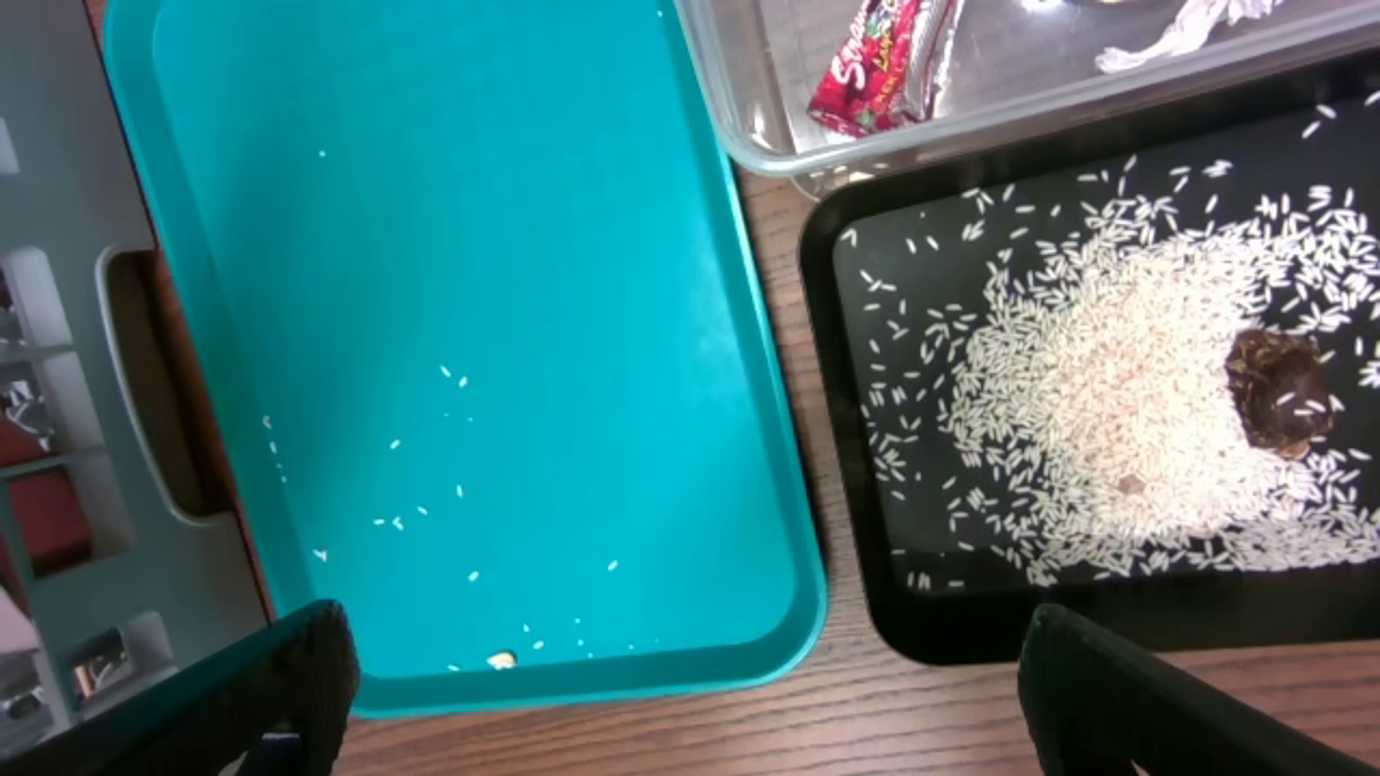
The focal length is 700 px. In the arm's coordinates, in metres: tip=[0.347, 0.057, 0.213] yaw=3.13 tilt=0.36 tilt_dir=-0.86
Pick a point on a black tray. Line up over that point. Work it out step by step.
Black tray: pixel (1187, 611)
Spot straight below the gripper: (806, 387)
Error right in the image ≈ 0.149 m
Error up in the image ≈ -0.078 m
Image right, in the arm's axes = (cos(yaw), sin(yaw)) = (cos(3.13), sin(3.13)) = (-1.000, 0.012)
Image up, in the arm's axes = (-sin(yaw), cos(yaw)) = (-0.012, -1.000)
Move = error right × image right + error up × image up = 0.149 × (-1.000, 0.012) + (-0.078) × (-0.012, -1.000) = (-0.148, 0.080) m
Target = tip + move = (0.347, 0.057) + (-0.148, 0.080) = (0.199, 0.137) m
Length of the move = √((-0.148)² + 0.080²) = 0.168 m
Lined up before moving (within 0.02 m)? 0.168 ≥ 0.02, so no
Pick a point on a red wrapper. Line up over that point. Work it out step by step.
Red wrapper: pixel (893, 52)
Spot straight below the gripper: (806, 387)
Error right in the image ≈ 0.028 m
Error up in the image ≈ 0.130 m
Image right, in the arm's axes = (cos(yaw), sin(yaw)) = (cos(3.13), sin(3.13)) = (-1.000, 0.012)
Image up, in the arm's axes = (-sin(yaw), cos(yaw)) = (-0.012, -1.000)
Move = error right × image right + error up × image up = 0.028 × (-1.000, 0.012) + 0.130 × (-0.012, -1.000) = (-0.030, -0.130) m
Target = tip + move = (0.347, 0.057) + (-0.030, -0.130) = (0.317, -0.073) m
Length of the move = √((-0.030)² + (-0.130)²) = 0.133 m
Lined up before moving (within 0.02 m)? 0.133 ≥ 0.02, so no
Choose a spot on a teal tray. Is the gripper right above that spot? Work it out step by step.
Teal tray: pixel (434, 169)
Spot straight below the gripper: (806, 387)
Error right in the image ≈ -0.179 m
Error up in the image ≈ 0.097 m
Image right, in the arm's axes = (cos(yaw), sin(yaw)) = (cos(3.13), sin(3.13)) = (-1.000, 0.012)
Image up, in the arm's axes = (-sin(yaw), cos(yaw)) = (-0.012, -1.000)
Move = error right × image right + error up × image up = -0.179 × (-1.000, 0.012) + 0.097 × (-0.012, -1.000) = (0.178, -0.099) m
Target = tip + move = (0.347, 0.057) + (0.178, -0.099) = (0.525, -0.042) m
Length of the move = √(0.178² + (-0.099)²) = 0.204 m
Lined up (within 0.02 m)? 0.204 ≥ 0.02, so no
